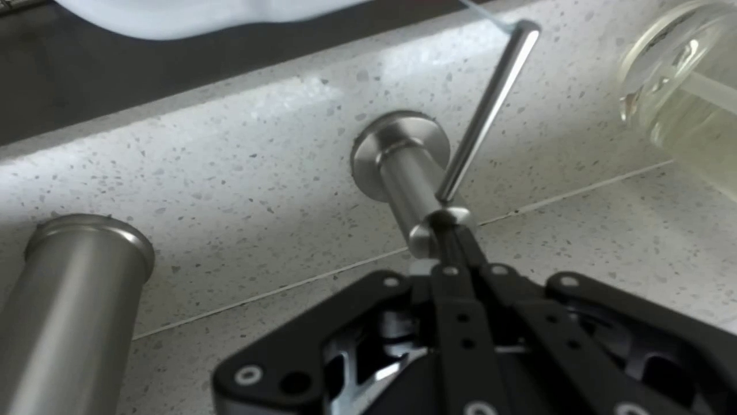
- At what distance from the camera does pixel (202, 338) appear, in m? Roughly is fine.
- 0.24 meters
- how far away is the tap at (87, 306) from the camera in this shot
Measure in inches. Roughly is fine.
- 7 inches
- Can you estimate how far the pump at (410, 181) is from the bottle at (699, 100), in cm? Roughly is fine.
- 14 centimeters
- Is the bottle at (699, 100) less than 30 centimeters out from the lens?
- yes
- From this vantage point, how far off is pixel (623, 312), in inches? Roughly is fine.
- 4 inches
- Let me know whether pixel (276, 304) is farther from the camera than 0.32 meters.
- no
